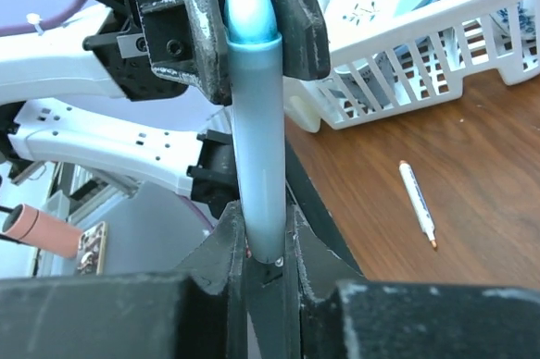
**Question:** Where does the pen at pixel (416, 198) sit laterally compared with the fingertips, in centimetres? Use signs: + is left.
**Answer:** -16.3

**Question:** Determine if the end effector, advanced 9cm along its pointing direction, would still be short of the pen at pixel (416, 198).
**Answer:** yes

